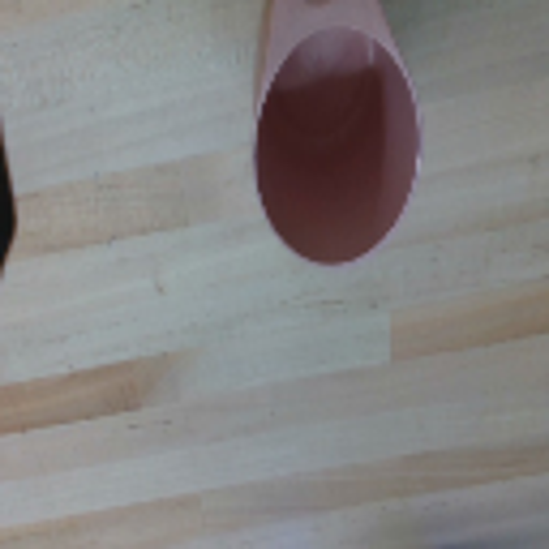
Less than 30 inches between the lens and the point at (366, 439)? (Y/N)
Answer: Y
What's the camera's distance to the pink cup seen at (336, 152) (inches)? No need to be exact.
Answer: approximately 13 inches
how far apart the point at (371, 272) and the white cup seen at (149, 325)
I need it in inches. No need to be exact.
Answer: not in frame
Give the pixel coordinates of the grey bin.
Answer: not found
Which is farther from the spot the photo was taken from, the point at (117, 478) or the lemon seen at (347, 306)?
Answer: no lemon in this image
